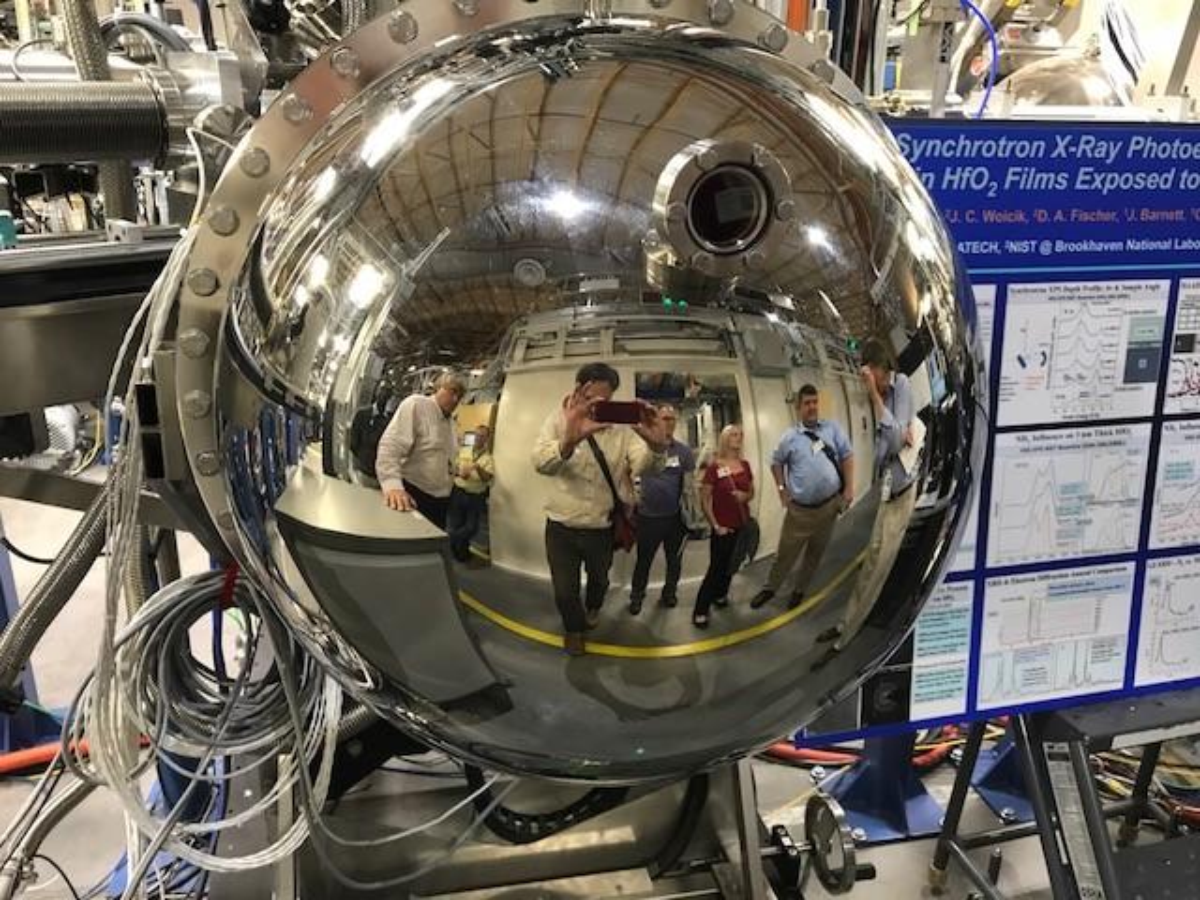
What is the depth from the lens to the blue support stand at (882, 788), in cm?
193.3
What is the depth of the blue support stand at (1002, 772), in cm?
204.7
